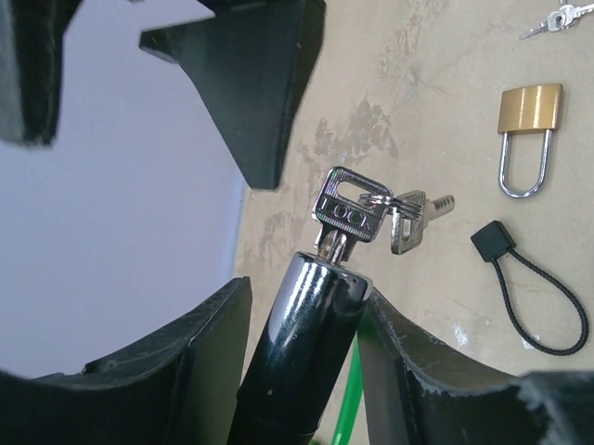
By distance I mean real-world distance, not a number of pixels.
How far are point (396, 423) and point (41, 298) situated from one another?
65.6 centimetres

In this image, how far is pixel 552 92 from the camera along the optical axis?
1.214ft

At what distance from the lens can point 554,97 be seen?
36.8 cm

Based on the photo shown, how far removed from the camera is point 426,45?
19.96 inches

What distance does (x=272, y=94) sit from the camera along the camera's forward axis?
152 mm

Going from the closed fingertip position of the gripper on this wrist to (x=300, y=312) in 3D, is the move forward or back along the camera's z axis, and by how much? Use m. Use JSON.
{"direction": "back", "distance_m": 0.050}

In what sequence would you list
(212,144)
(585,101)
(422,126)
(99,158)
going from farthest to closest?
(212,144)
(99,158)
(422,126)
(585,101)

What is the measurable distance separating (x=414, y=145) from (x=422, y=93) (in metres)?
0.07

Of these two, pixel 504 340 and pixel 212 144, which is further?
pixel 212 144

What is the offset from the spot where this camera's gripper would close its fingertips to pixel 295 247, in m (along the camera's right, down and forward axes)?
(-0.003, 0.015, 0.489)

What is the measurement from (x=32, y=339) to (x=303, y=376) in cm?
64.2

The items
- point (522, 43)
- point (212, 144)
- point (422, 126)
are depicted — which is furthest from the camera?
point (212, 144)

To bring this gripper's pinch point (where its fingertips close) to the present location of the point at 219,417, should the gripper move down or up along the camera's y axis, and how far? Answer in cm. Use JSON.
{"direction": "down", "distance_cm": 2.5}

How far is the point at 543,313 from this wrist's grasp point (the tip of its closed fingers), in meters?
0.32

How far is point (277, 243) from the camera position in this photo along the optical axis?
26.43 inches

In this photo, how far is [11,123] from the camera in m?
0.09

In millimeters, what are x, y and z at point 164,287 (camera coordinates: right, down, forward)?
(-231, 115, 717)

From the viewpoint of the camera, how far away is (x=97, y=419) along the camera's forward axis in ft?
0.16

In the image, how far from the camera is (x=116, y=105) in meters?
0.65

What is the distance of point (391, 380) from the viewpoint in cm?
7.9

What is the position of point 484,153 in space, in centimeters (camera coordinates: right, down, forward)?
(20.8, -7.6, 42.6)

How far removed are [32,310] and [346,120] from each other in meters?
0.53

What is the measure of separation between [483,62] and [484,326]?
29.7 cm

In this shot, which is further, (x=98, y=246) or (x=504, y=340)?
(x=98, y=246)

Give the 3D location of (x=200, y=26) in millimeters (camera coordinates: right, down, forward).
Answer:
(-41, -84, 175)

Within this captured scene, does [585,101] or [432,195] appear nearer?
[585,101]

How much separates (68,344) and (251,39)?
62.5 cm
